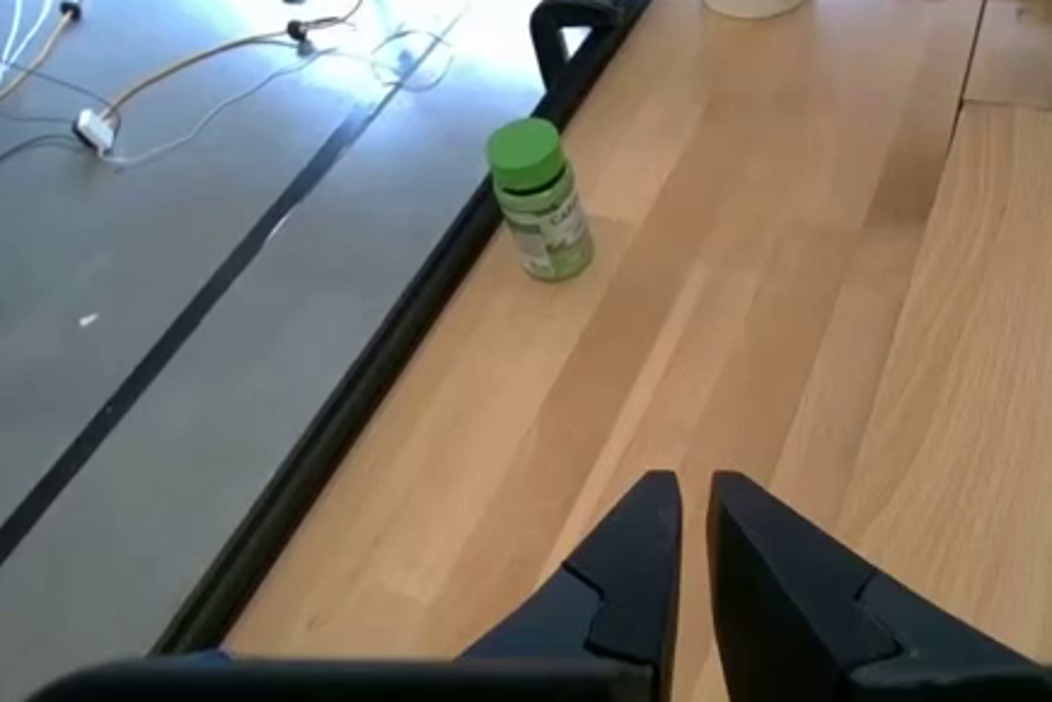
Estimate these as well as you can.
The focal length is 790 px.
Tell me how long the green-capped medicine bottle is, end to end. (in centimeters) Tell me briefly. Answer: Best guess, 10.1 centimetres.
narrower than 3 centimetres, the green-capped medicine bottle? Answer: no
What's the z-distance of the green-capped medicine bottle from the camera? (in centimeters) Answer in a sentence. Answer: That's 44.5 centimetres.
